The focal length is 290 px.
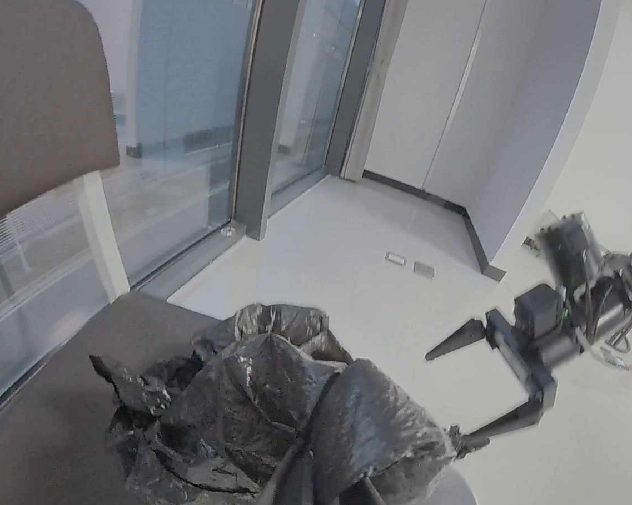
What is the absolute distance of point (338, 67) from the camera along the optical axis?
206.8 centimetres

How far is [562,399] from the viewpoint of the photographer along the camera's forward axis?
0.91m

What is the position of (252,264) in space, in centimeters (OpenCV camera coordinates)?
(-27.3, 4.9, 122.6)

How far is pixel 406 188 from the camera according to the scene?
9.105 ft

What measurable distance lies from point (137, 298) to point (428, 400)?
0.87 metres

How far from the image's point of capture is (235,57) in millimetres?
988

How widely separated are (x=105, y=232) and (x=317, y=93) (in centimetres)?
186.3

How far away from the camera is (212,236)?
1218mm

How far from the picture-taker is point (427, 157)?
259.4cm

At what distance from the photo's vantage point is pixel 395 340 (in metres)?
1.02

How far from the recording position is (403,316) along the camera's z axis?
115.7 centimetres

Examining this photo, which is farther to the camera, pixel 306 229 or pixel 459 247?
pixel 459 247

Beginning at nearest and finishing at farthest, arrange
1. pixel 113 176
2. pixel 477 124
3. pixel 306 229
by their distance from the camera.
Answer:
pixel 113 176
pixel 306 229
pixel 477 124

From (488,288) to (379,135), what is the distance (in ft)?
5.66

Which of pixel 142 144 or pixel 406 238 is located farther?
pixel 406 238

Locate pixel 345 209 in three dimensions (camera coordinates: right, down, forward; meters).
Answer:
(0.205, -0.303, 2.021)

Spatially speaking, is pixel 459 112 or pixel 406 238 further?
pixel 459 112

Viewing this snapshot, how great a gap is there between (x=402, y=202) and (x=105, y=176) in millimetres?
2253

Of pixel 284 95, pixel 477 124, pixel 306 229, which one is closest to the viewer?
pixel 284 95

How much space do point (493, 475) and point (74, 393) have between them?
1.01 meters

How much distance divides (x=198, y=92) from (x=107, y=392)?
97.6 centimetres

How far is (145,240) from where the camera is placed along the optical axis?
2.899ft

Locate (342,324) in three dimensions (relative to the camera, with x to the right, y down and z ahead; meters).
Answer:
(0.099, 0.264, 1.037)
